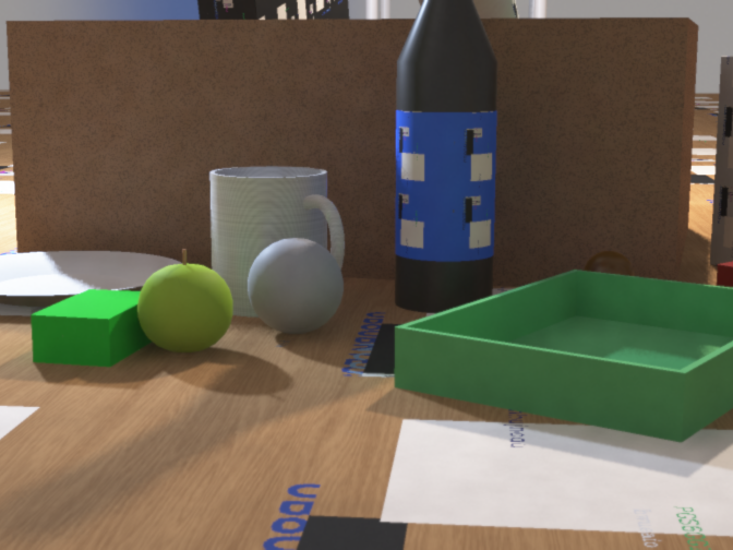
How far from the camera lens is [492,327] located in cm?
81.1

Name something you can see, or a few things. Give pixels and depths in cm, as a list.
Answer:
- block [88,330]: 77.1 cm
- plate [49,275]: 105.9 cm
- ball [295,286]: 82.9 cm

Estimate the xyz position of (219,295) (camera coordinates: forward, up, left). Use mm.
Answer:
(794, -13, 94)

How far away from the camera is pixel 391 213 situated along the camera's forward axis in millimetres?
1056

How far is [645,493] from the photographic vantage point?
55.8cm

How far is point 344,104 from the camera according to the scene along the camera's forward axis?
105.1 cm

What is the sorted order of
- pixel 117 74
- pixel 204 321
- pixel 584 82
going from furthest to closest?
pixel 117 74 > pixel 584 82 > pixel 204 321

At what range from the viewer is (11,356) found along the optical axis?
799 millimetres

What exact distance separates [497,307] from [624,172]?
0.797 feet

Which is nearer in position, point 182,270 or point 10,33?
point 182,270

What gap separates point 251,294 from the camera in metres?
0.85

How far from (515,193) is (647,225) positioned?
0.11m

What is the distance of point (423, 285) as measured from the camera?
93.2 centimetres

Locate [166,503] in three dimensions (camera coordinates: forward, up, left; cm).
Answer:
(54.3, -10.0, 8.8)

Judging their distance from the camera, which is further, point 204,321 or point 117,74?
point 117,74

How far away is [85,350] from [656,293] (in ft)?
1.29

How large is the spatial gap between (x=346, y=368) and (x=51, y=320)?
187 mm

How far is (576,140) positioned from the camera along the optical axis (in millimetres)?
1003
